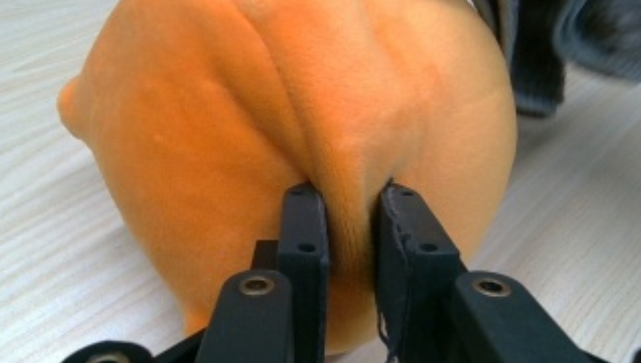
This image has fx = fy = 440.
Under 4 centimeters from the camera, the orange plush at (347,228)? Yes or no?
no
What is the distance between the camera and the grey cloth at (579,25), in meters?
0.164 meters
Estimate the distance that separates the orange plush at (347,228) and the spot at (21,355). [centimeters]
12.0 centimeters
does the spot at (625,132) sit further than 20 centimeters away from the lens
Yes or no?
yes
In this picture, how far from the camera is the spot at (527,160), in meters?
0.219 meters
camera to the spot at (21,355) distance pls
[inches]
5.4 inches
